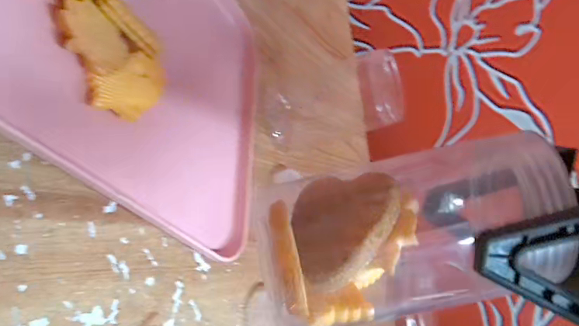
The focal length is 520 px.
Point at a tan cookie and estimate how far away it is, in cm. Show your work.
Position in the image: (343, 212)
Endpoints: (296, 244), (395, 224)
Size in pixels = sqrt((395 - 296)^2 + (244 - 224)^2) = 101 px
Real size: about 4.3 cm
Distance = focal length * real size / size in pixels = 520 * 4.3 / 101 = 22.1 cm
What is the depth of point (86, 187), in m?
0.290
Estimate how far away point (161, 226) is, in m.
0.334
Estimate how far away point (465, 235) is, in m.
0.221
